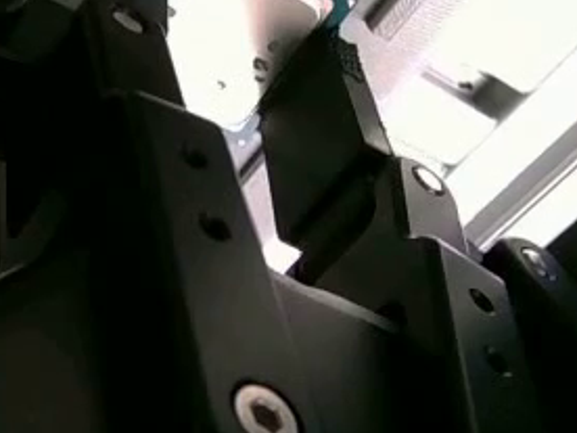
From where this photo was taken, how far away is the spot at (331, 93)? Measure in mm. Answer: 146mm
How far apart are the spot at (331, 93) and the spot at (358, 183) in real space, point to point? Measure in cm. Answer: 2.0cm
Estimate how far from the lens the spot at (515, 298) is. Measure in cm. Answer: 12.5cm
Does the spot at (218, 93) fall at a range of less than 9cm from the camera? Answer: No
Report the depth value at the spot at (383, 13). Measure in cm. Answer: 15.1cm
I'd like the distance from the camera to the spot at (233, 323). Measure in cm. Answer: 7.6cm
